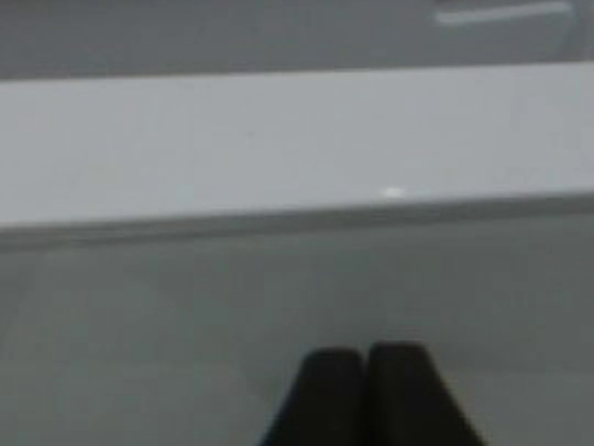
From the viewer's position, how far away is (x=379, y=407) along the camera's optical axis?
0.103 m

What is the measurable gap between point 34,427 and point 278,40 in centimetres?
8.9

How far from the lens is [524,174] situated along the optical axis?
0.119 metres

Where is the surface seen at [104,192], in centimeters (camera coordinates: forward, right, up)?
(11.5, -2.0, 0.3)

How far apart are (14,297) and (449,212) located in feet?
0.151

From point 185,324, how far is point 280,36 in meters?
0.081

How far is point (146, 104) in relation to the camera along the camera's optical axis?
0.129m

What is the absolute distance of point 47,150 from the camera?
0.121m

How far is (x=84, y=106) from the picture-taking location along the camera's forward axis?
0.129 meters

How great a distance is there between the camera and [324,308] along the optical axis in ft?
0.391

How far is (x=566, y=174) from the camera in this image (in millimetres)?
119

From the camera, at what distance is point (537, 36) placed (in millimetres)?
201

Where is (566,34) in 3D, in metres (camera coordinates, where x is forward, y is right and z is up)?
(0.203, 0.051, 0.036)

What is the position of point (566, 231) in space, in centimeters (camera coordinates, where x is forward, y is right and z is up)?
(11.9, 3.0, -0.1)

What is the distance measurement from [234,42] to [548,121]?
0.071 metres

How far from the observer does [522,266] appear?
0.395 feet

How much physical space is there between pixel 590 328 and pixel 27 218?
0.064 meters
